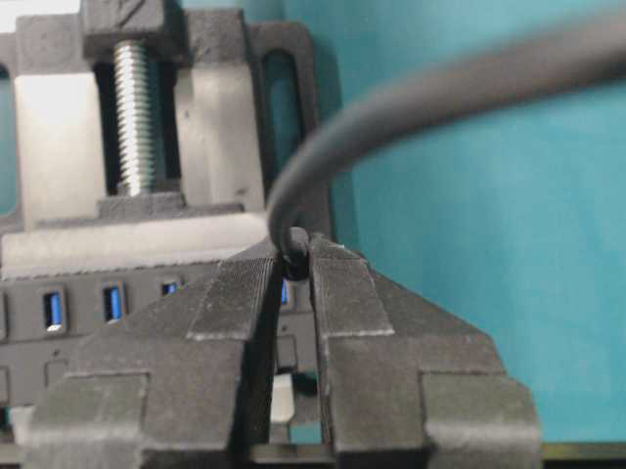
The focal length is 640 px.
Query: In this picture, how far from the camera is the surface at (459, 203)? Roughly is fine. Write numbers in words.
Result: thirty-one centimetres
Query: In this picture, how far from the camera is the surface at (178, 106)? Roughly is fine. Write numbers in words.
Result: twenty-seven centimetres
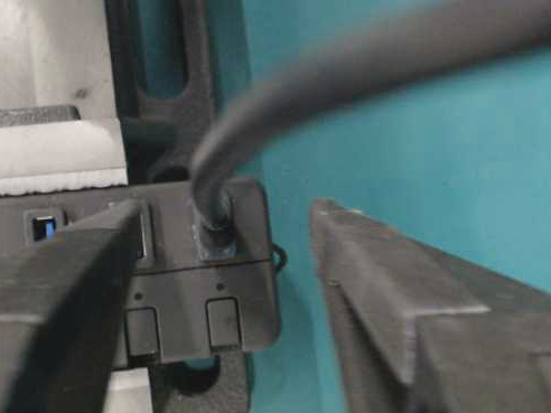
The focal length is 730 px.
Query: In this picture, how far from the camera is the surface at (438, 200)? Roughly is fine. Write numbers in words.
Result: twenty-five centimetres
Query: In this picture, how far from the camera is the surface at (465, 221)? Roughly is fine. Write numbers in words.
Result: twenty-five centimetres
